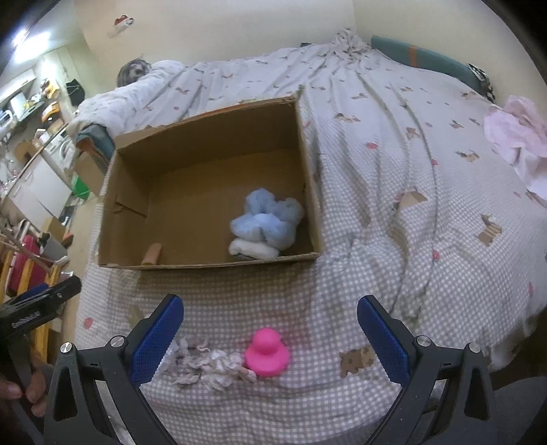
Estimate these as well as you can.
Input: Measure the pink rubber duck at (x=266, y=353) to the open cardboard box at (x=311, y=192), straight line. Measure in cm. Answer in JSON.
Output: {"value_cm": 16.2}
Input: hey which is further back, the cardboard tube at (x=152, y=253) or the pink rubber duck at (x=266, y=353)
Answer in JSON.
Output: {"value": "cardboard tube"}
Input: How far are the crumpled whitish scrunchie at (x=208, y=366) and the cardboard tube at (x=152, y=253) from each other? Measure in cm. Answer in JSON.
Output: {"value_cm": 19.2}
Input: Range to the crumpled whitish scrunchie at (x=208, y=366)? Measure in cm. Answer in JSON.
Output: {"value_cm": 18.8}
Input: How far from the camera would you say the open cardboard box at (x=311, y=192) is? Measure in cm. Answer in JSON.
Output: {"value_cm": 19.5}
